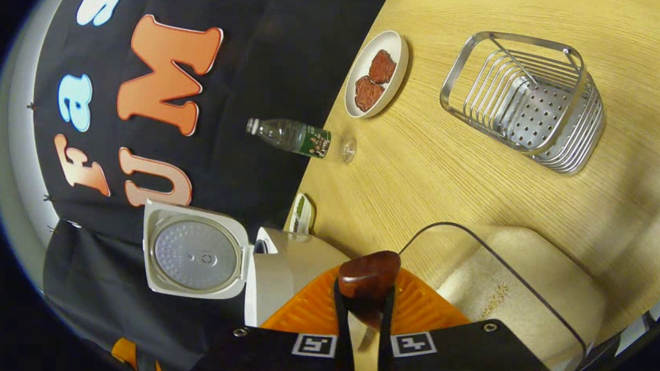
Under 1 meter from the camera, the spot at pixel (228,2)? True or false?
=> true
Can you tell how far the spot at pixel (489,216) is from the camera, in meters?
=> 0.208
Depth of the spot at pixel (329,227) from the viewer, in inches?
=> 22.1
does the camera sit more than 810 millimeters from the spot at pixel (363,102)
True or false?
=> false
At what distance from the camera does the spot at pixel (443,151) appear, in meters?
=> 0.284
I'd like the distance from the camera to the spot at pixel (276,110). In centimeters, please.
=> 71.2
